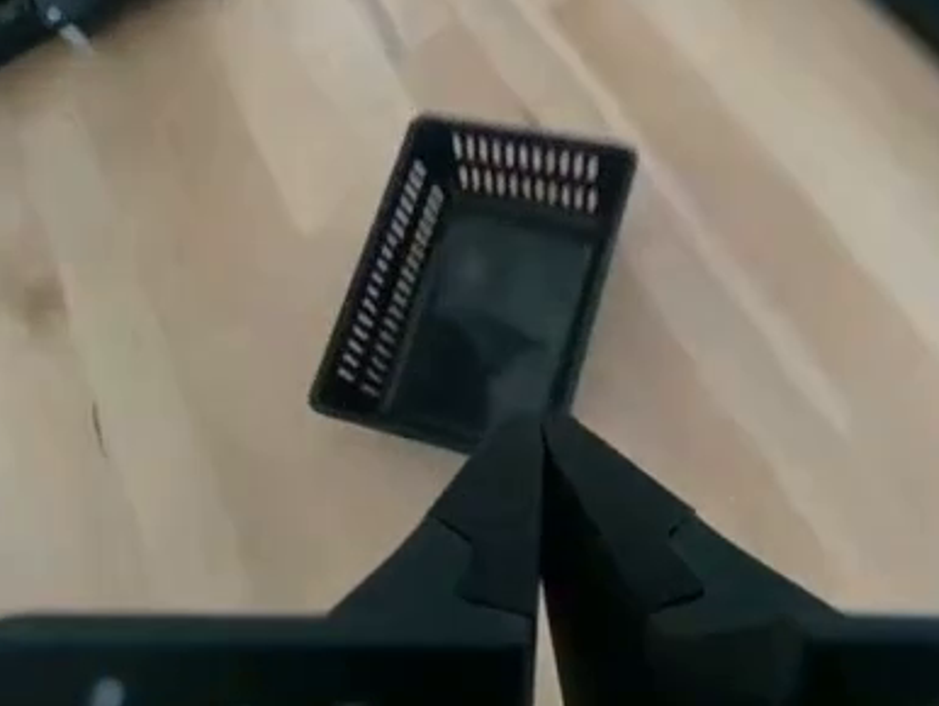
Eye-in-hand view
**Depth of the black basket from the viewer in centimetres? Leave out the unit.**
40.1

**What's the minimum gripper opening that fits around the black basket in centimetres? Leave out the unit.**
11.8

